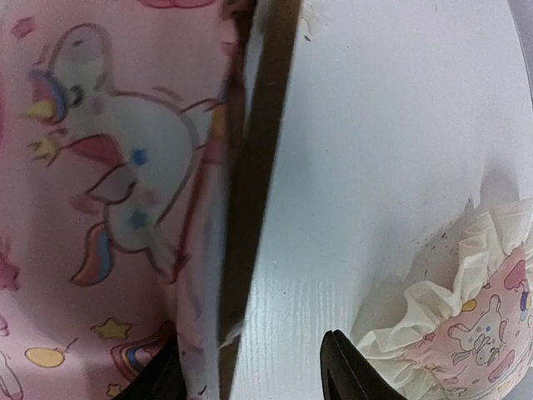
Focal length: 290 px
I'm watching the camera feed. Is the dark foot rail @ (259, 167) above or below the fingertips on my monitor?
Above.
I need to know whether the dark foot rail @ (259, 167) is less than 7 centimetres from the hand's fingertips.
No.
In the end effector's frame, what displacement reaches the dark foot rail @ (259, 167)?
0.1 centimetres right, 2.5 centimetres up, 11.6 centimetres forward.
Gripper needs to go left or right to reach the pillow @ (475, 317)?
Right.
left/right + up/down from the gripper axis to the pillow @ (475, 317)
16.7 centimetres right, 6.6 centimetres down.
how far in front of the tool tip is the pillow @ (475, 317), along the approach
4.6 centimetres.
